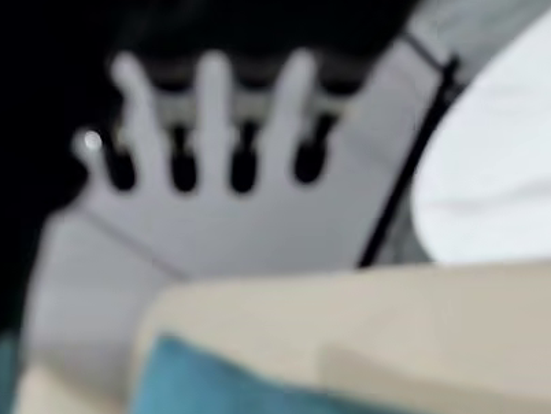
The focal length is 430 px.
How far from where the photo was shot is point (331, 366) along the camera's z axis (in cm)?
16.4

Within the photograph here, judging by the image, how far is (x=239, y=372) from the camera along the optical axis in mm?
103

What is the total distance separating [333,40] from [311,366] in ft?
0.42

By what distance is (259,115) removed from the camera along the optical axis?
140 mm

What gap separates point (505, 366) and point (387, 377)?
3.5cm

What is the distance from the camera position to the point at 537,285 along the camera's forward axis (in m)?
0.14

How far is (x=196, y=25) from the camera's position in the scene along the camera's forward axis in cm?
7.1

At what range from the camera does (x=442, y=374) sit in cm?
13.6

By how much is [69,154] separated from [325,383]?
13.8 centimetres

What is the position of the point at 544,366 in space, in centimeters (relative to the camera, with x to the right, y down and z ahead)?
(7.1, 4.3, 12.2)

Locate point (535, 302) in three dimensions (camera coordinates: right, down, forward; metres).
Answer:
(0.074, 0.028, 0.134)

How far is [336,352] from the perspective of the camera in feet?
0.54

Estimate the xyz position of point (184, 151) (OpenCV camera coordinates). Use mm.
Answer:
(-33, -20, 157)

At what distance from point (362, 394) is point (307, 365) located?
0.092ft

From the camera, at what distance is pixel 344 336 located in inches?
6.57

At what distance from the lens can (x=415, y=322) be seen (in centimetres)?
15.1

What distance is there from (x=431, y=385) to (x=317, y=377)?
0.04 metres
